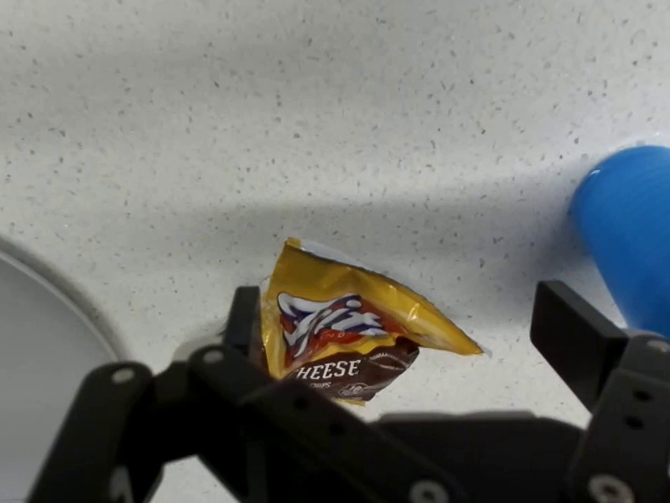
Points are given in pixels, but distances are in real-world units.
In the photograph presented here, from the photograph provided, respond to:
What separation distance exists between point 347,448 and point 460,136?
19.6cm

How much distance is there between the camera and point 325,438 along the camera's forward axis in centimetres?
8.1

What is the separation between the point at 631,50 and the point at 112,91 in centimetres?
22.9

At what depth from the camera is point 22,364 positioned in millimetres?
315

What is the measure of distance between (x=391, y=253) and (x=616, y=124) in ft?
0.401

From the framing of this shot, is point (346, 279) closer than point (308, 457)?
No

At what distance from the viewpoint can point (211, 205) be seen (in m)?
0.260

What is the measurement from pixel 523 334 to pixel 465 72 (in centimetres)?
16.9

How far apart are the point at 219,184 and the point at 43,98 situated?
0.088 metres

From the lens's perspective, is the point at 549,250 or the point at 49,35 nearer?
the point at 49,35

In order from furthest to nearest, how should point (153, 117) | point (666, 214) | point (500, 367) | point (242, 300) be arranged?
point (500, 367), point (153, 117), point (666, 214), point (242, 300)

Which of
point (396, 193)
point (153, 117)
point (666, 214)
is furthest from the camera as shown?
point (396, 193)

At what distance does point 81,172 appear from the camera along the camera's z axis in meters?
0.247

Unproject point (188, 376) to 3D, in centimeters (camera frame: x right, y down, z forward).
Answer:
(-3.2, 2.7, 11.0)

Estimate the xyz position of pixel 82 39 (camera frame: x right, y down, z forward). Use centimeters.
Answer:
(-10.9, -9.2, 21.3)

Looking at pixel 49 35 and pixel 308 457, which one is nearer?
pixel 308 457

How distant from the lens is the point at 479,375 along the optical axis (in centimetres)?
33.9

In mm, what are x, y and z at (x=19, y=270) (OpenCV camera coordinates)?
(-176, 11, 273)

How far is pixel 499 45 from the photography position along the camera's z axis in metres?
0.223

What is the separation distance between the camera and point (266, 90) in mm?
229

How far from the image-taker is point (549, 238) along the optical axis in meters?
0.280

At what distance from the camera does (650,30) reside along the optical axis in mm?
223
